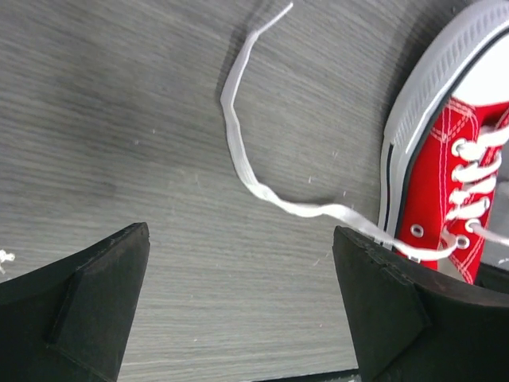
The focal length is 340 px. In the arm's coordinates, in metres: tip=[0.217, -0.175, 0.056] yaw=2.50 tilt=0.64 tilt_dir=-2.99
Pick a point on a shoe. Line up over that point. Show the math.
Shoe: pixel (457, 101)
Where the gripper would land: (201, 195)
Gap right in the image ≈ 0.147 m
Gap up in the image ≈ 0.044 m
Image right, in the arm's axes = (cos(yaw), sin(yaw)) = (cos(2.50), sin(2.50)) = (-0.801, 0.598)
Image up, in the arm's axes = (-sin(yaw), cos(yaw)) = (-0.598, -0.801)
Move = gap right × image right + gap up × image up = 0.147 × (-0.801, 0.598) + 0.044 × (-0.598, -0.801) = (-0.144, 0.053) m
Goal = tip + move = (0.217, -0.175) + (-0.144, 0.053) = (0.073, -0.122) m
Distance to move = √((-0.144)² + 0.053²) = 0.153 m
Lined up already (within 0.02 m)? 0.153 ≥ 0.02, so no
